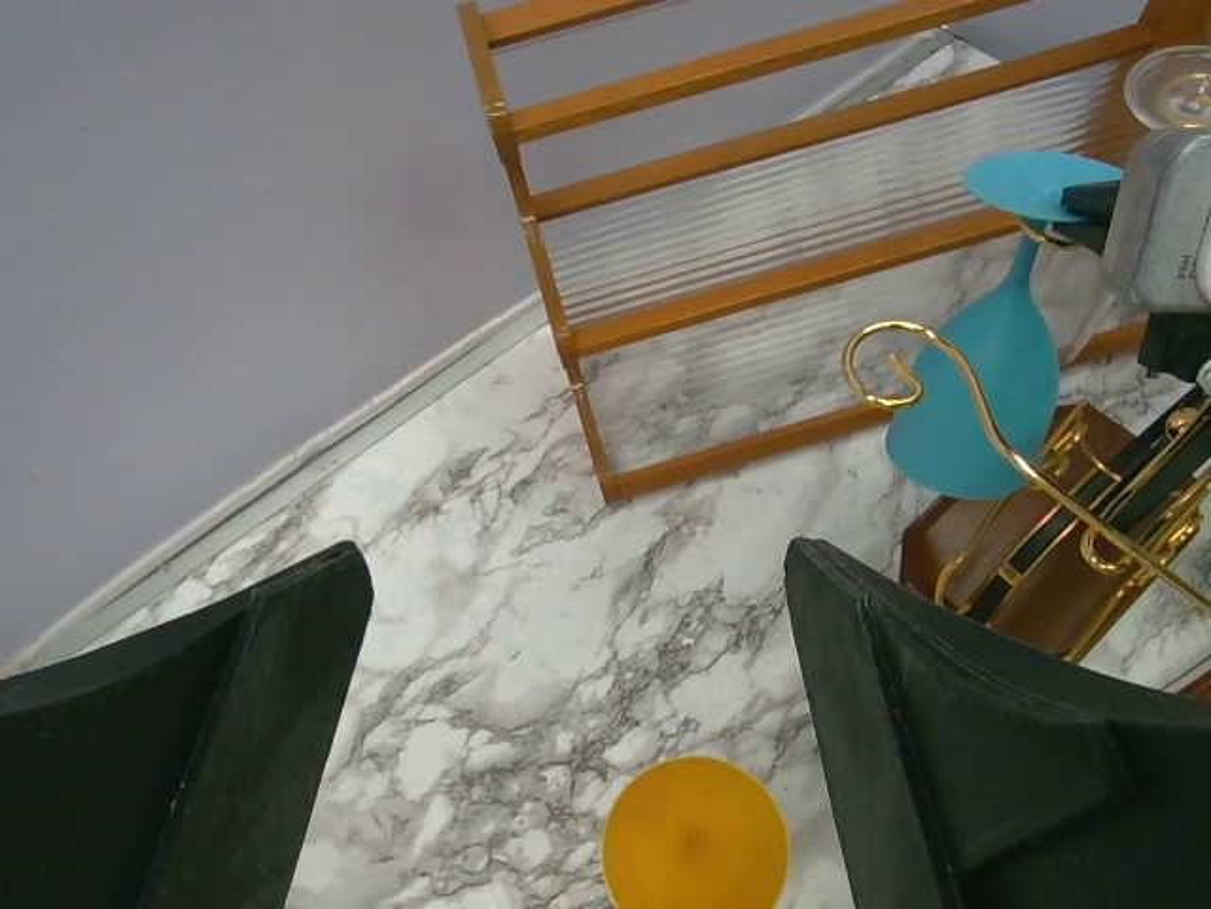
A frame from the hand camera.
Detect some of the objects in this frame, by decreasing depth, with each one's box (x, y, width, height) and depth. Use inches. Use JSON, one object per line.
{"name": "wooden rack", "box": [460, 0, 749, 500], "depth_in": 19.2}
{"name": "clear wine glass", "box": [1124, 45, 87, 84], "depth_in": 14.8}
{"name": "yellow cup", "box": [602, 756, 187, 153], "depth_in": 13.6}

